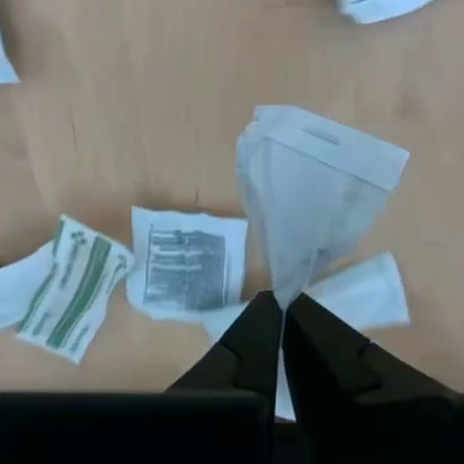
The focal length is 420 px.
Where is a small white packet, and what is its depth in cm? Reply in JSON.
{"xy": [184, 282], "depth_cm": 19.2}
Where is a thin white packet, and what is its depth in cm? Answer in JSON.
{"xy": [93, 262], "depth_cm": 18.8}
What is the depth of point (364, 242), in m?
0.173
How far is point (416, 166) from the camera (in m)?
0.156
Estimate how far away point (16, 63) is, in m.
0.154
